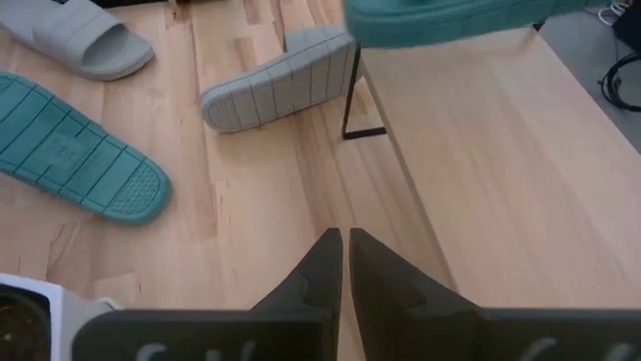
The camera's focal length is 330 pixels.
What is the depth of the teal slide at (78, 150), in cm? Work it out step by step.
Real size ≈ 9.3 cm
Edge pixels: (58, 196), (91, 121)
Apparent size = √((91 - 58)² + (196 - 121)²) = 82 px
Depth = focal length · real size / apparent size = 330 · 9.3 / 82 = 37.4 cm
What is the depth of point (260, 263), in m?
0.364
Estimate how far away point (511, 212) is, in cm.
24.2
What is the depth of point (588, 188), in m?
0.253
